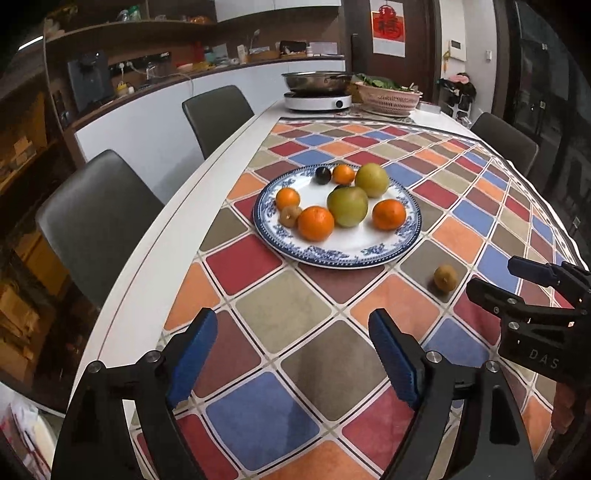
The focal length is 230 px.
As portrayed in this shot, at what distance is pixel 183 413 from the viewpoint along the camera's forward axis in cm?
13.8

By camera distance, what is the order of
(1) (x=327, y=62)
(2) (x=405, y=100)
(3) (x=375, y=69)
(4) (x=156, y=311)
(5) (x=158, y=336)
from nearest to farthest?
1. (5) (x=158, y=336)
2. (4) (x=156, y=311)
3. (2) (x=405, y=100)
4. (1) (x=327, y=62)
5. (3) (x=375, y=69)

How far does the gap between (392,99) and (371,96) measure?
76 mm

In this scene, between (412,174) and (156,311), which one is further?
(412,174)

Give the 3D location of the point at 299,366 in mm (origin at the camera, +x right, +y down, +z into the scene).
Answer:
(5, 93, 167)

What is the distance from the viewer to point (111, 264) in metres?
0.516

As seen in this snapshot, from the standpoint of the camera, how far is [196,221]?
1.014 ft

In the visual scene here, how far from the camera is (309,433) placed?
5.03 inches

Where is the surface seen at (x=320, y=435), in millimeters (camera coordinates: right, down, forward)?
(20, 136, 126)

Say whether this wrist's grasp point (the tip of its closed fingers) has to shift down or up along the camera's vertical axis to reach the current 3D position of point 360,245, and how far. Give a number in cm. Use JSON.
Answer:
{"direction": "up", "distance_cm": 4.1}

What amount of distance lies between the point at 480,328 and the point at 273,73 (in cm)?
204.5

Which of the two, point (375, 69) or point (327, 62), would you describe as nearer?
point (327, 62)

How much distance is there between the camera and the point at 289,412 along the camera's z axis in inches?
5.54

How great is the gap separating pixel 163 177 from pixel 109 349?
95.9 centimetres

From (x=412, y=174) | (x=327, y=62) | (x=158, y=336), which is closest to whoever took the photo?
(x=158, y=336)

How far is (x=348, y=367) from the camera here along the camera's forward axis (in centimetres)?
16.2

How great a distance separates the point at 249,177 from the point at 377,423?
388mm

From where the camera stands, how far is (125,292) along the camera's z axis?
23.1cm

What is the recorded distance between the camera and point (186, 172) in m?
1.073

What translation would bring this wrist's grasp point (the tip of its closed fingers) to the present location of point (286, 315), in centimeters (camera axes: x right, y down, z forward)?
(-0.5, 2.4, 7.0)

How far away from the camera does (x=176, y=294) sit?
22.5 cm

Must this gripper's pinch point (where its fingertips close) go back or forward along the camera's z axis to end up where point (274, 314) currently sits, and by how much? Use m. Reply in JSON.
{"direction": "forward", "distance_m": 0.072}

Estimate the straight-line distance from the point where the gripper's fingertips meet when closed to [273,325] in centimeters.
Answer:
7.4

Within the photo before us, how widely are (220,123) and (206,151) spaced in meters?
0.148

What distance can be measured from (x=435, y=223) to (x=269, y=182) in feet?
0.865

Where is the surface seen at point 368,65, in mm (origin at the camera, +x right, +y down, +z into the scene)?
(745, -1821, 1579)

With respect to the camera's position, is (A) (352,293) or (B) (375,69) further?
(B) (375,69)
